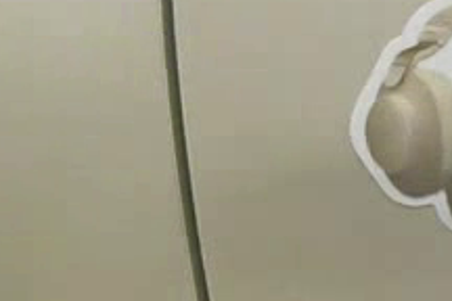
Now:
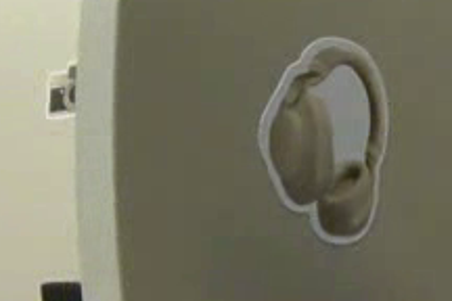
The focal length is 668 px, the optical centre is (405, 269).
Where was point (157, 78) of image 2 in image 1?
moved
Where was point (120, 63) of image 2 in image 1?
moved
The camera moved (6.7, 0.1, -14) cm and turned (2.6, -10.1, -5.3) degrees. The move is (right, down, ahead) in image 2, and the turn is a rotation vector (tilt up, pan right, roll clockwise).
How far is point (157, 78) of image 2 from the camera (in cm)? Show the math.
Same point in image 1: it moved, so can't triangulate
Depth ≈ 12.8 cm
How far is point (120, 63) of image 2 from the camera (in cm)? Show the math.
Same point in image 1: it moved, so can't triangulate
Depth ≈ 12.1 cm
